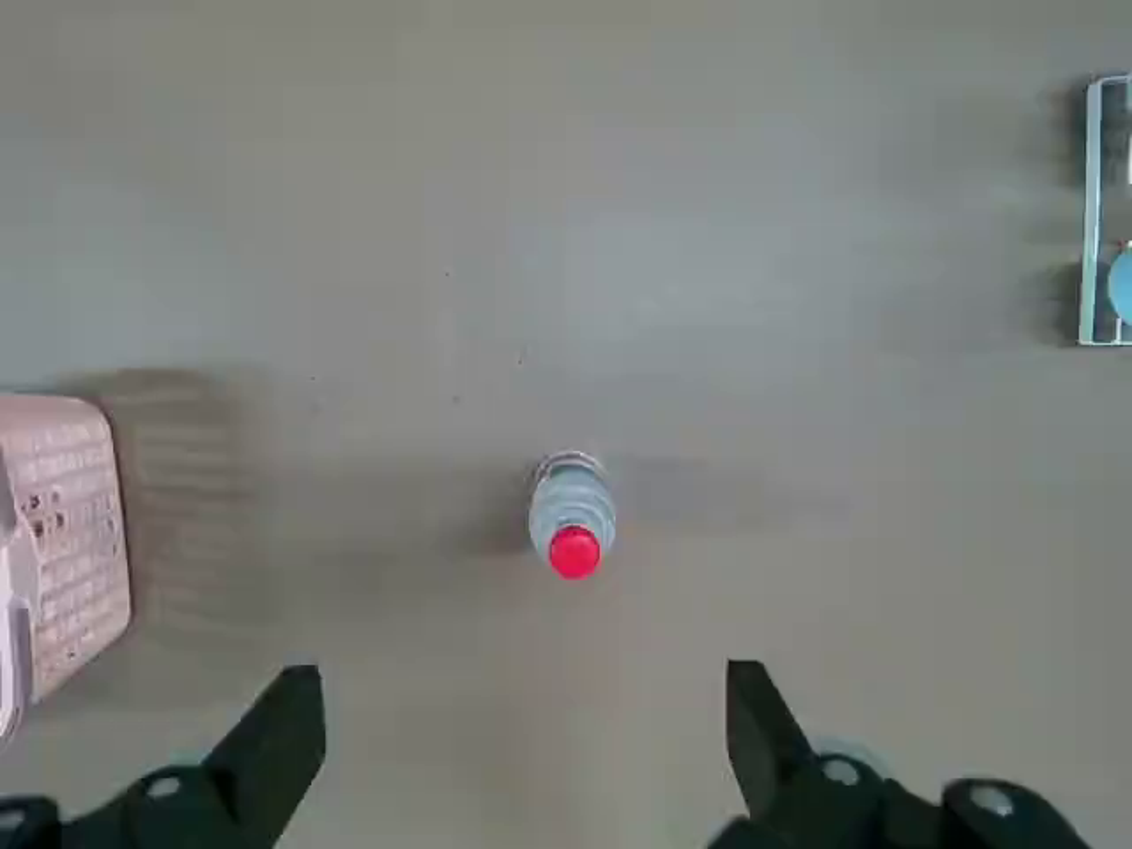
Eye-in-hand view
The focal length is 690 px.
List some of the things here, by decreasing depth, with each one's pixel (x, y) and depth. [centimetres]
- pink plastic basket: [66, 595]; 55.4 cm
- plastic bottle: [572, 512]; 45.5 cm

